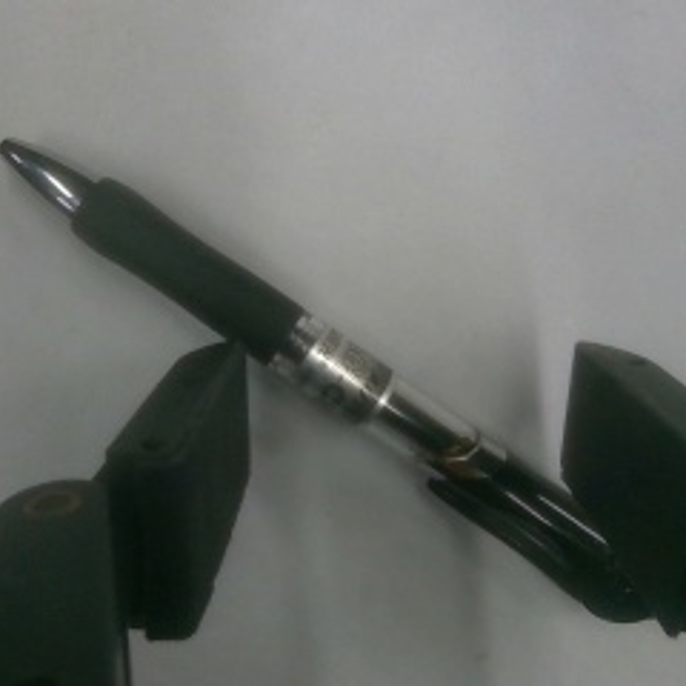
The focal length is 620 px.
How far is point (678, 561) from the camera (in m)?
0.069
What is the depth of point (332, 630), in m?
0.121
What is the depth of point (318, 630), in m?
0.121
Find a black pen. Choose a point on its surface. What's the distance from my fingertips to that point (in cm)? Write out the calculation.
Where the fingertips would meet: at (399, 379), depth ~ 11.2 cm
Black pen: at (495, 493), depth ~ 11.1 cm
Ahead = object depth - fingertip depth = 11.1 - 11.2 = -0.1 cm
Right of the fingertips ~ 1.7 cm
Down from the fingertips ~ 2.0 cm
Straight-line distance = sqrt(ahead**2 + right**2 + down**2) = sqrt((-0.1)**2 + 1.7**2 + 2.0**2) = 2.6 cm
